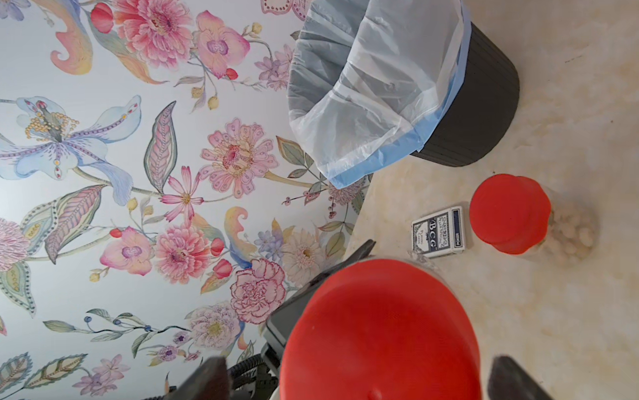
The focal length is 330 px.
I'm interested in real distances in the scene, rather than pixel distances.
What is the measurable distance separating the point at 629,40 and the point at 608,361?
32.2 centimetres

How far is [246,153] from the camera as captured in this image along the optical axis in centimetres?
71.4

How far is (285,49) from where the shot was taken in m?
0.678

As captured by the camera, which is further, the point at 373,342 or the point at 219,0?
the point at 219,0

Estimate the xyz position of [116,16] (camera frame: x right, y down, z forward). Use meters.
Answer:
(-0.328, -0.282, 0.579)

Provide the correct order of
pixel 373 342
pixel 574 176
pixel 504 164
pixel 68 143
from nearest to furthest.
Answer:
pixel 373 342 → pixel 574 176 → pixel 504 164 → pixel 68 143

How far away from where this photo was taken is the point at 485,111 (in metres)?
0.416

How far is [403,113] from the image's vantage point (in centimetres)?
37.2

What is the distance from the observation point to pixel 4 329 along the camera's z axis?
66.5 cm

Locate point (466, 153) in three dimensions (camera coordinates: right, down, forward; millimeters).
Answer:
(220, -65, 467)

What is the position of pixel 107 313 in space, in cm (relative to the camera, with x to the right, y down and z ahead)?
(-41.4, 20.9, 71.6)

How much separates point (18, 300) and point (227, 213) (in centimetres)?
37.2

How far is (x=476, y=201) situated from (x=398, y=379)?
26.6 centimetres

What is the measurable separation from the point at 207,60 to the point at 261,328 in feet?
1.913

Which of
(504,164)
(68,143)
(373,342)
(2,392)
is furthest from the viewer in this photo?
(2,392)

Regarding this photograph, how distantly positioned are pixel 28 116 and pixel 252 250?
17.16 inches

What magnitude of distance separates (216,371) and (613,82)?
1.523ft

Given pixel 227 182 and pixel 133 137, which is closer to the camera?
pixel 133 137

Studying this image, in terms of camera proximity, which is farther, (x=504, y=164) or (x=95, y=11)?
(x=95, y=11)

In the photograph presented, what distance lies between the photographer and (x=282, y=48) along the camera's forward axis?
67.6 centimetres

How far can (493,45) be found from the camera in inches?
16.67

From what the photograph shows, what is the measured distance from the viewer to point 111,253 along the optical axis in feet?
2.248

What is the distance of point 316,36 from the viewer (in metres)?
0.513
